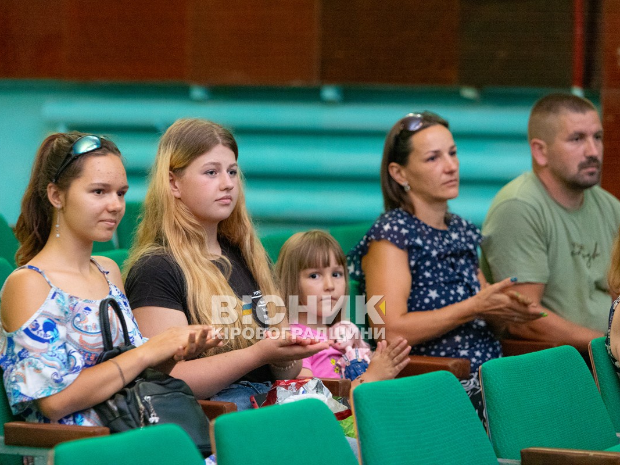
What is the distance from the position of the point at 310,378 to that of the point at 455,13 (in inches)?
176

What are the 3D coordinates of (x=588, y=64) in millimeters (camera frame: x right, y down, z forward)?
(1401, -847, 9087)

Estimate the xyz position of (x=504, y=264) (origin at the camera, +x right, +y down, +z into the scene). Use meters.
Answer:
(0.76, 0.12, 7.08)

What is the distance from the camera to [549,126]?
7.40m

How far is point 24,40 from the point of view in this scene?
10.7 metres

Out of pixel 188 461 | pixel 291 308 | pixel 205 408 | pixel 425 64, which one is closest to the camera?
pixel 188 461

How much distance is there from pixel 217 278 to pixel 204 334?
2.70 feet

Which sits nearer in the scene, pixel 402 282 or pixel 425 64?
pixel 402 282

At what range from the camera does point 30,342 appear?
4160 millimetres

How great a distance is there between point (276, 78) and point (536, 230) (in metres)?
3.42

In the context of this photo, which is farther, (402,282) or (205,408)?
(402,282)

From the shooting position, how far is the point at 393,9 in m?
9.70

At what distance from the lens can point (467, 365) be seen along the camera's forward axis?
586 cm

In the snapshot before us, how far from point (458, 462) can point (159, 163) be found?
1690mm

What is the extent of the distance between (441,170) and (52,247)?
7.99 feet

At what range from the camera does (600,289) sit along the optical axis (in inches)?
287

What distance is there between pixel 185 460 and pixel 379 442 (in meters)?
0.71

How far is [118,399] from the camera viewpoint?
4212mm

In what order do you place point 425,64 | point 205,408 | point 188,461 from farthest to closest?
point 425,64 → point 205,408 → point 188,461

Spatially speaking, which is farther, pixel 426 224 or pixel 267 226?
pixel 267 226

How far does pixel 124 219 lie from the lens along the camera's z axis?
8.80 metres

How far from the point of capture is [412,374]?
19.7 feet

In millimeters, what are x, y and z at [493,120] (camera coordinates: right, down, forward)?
(985, -602, 9717)
